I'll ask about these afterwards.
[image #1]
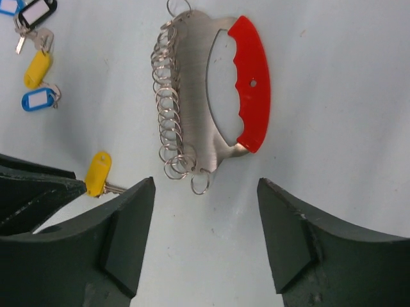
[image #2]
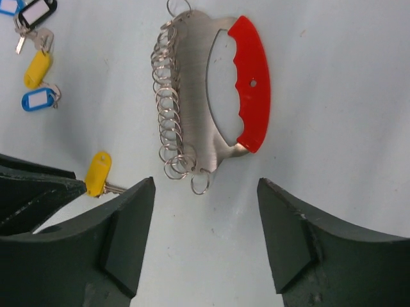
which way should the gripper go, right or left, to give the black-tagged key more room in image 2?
right
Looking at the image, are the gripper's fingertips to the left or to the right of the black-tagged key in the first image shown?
right
